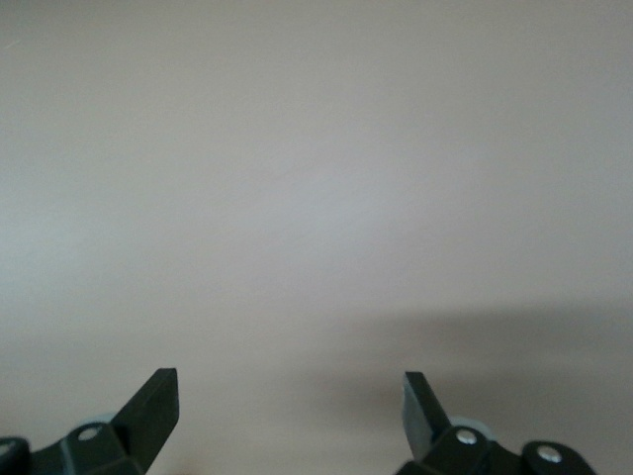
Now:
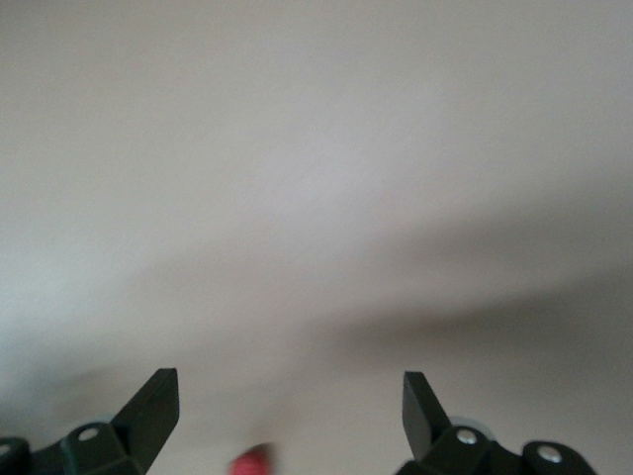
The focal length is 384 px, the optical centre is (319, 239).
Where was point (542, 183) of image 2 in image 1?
[535, 264]
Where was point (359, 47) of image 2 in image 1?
[411, 112]
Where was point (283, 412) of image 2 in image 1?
[255, 413]
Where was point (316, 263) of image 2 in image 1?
[326, 283]
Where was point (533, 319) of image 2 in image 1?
[503, 378]
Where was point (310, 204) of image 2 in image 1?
[334, 229]
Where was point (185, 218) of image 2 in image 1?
[216, 212]
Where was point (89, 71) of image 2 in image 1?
[167, 62]
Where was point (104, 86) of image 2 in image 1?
[177, 78]
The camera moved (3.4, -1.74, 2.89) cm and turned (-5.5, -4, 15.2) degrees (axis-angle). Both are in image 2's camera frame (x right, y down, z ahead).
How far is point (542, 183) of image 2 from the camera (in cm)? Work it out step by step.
In image 1: (535, 264)
Lens distortion: small
With the camera's turn undone = (535, 264) rotated by (5.5, 4, -15.2) degrees = (567, 164)
Shift in x = 567 − 542 = 25 px
Pixels from centre = 567 − 319 = 248 px
Depth = (focal length × move right − pixels from centre × move ahead) ÷ shift = (384 × 3.4 − 248 × 2.89) ÷ 25 = (1305.6 − 716.72) ÷ 25 = 588.88 ÷ 25 = 23.6 cm
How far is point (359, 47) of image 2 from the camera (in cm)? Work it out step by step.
In image 1: (411, 112)
Lens distortion: small
With the camera's turn undone = (411, 112) rotated by (5.5, 4, -15.2) degrees = (400, 43)
Shift in x = 400 − 359 = 41 px
Pixels from centre = 400 − 319 = 81 px
Depth = (focal length × move right − pixels from centre × move ahead) ÷ shift = (384 × 3.4 − 81 × 2.89) ÷ 41 = (1305.6 − 234.09) ÷ 41 = 1071.51 ÷ 41 = 26.1 cm
